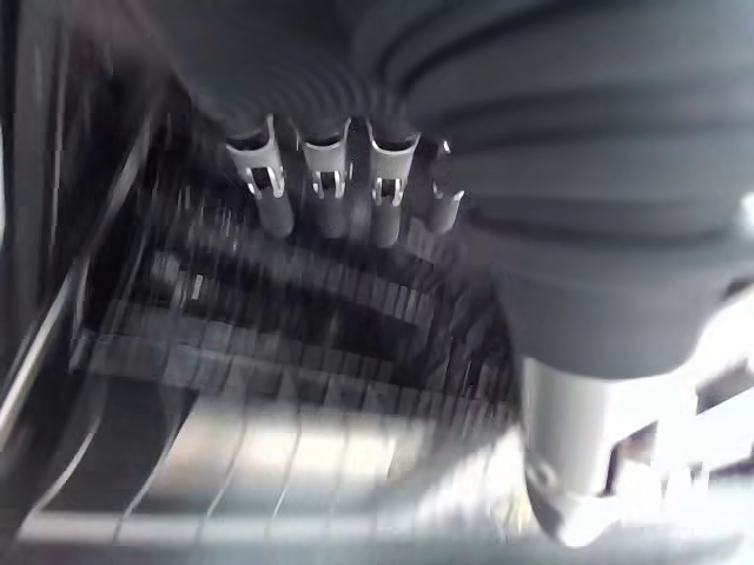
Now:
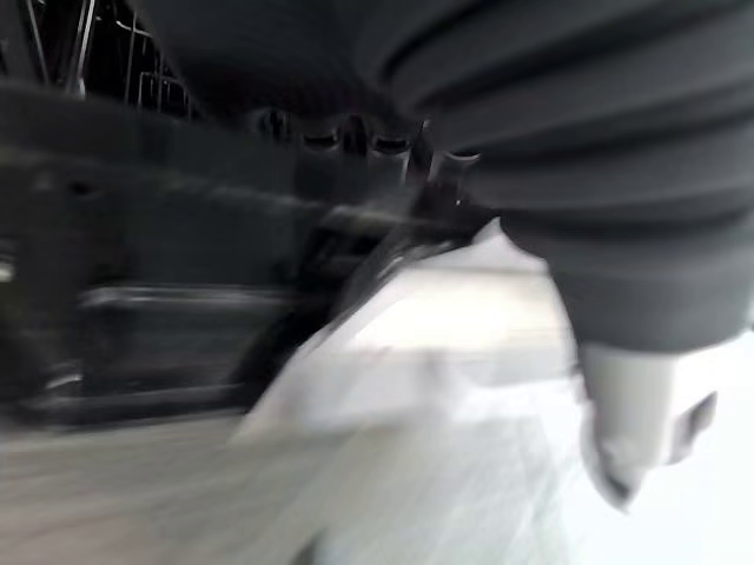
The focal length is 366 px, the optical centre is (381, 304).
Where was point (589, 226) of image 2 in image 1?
on the gripper
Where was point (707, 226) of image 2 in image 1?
on the gripper
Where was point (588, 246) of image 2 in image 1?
on the gripper
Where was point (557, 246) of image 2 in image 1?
on the gripper
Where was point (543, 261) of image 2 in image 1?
on the gripper
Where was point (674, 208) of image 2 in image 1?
on the gripper
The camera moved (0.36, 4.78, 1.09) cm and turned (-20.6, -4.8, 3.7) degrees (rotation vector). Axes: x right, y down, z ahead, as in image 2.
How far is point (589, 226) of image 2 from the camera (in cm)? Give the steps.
Match in image 1: it moves with the camera, so can't triangulate
Depth by eye ≈ 7.6 cm
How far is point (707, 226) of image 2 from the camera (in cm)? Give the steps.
Match in image 1: it moves with the camera, so can't triangulate
Depth by eye ≈ 6.3 cm
